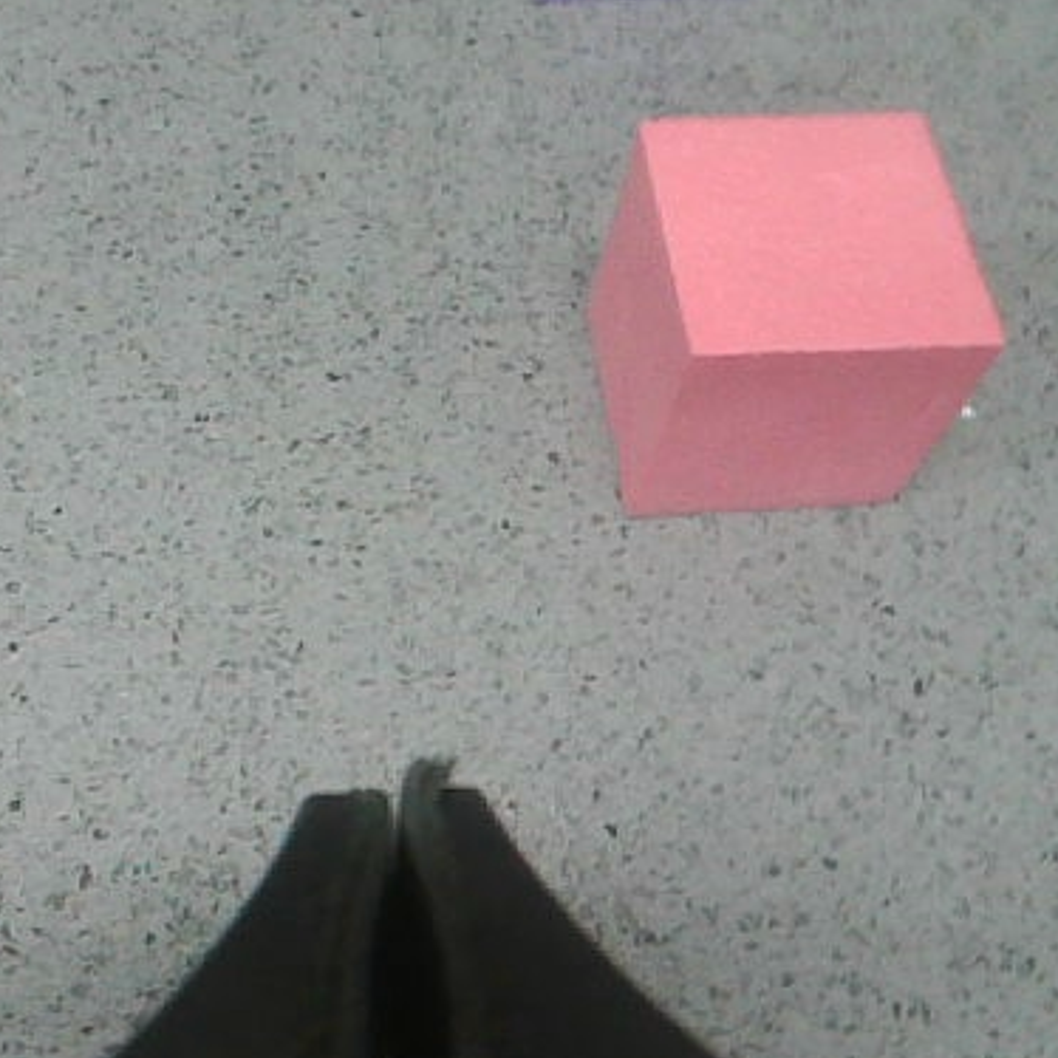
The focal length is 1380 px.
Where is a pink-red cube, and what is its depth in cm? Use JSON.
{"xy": [793, 315], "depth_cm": 25.7}
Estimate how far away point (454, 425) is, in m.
0.310
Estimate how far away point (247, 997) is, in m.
0.080
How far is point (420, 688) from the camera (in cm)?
27.8
